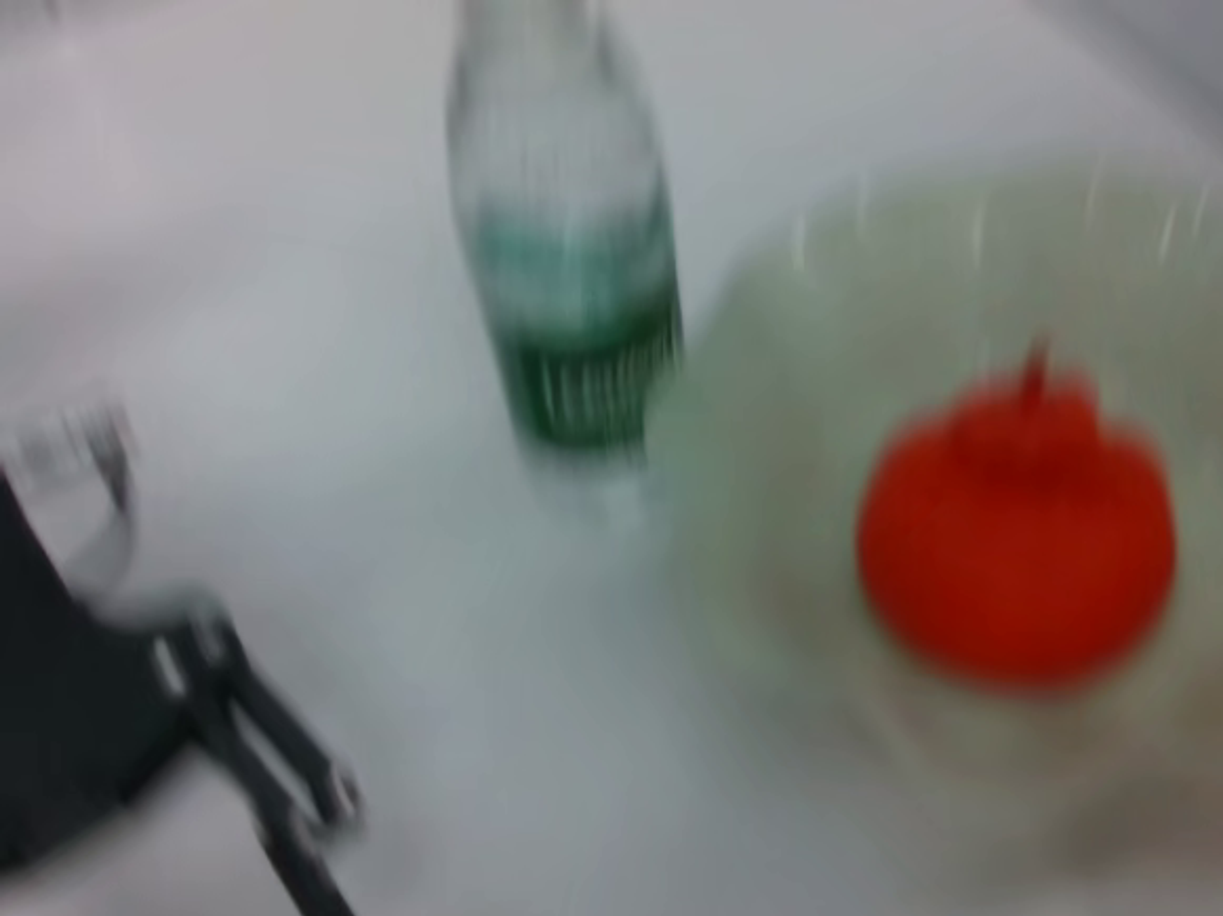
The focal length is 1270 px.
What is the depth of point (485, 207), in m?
0.336
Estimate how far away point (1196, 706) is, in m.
0.355
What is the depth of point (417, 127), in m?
0.565
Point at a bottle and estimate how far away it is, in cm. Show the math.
Pixel: (554, 148)
Edges: (471, 265), (673, 236)
Apparent span = sqrt((673 - 471)^2 + (265 - 236)^2) = 204 px
Actual span: about 5.7 cm
Distance = focal length * actual span / apparent span = 1270 * 5.7 / 204 = 35.5 cm
